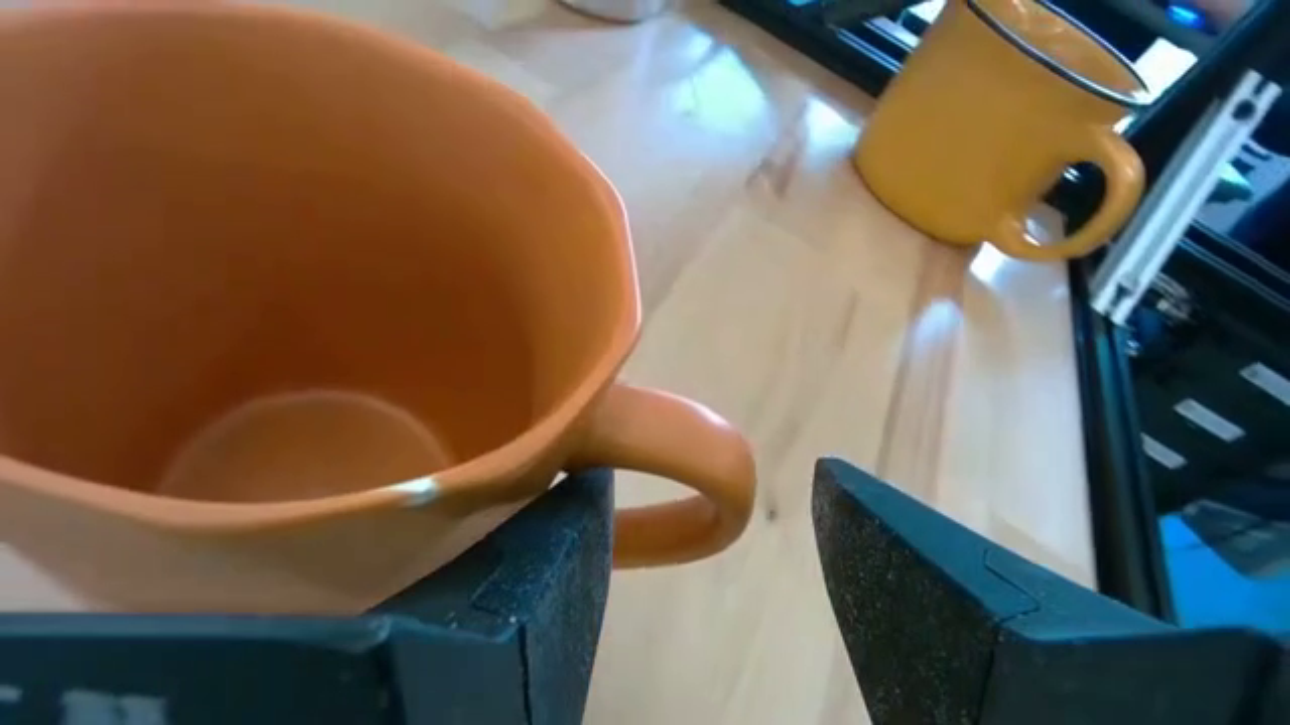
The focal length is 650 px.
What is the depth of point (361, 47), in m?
0.109
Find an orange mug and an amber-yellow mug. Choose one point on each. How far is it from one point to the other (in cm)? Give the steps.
Orange mug: pixel (319, 305), depth ≈ 14.3 cm
Amber-yellow mug: pixel (1010, 93), depth ≈ 29.2 cm
Difference across the image ≈ 26.0 cm
Depth difference = 29.2 - 14.3 = 14.9 cm
Distance = √(difference across the image² + depth difference²) = √(26.0² + 14.9²) = 30.0 cm
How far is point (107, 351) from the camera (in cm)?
11.7
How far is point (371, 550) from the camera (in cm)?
7.3
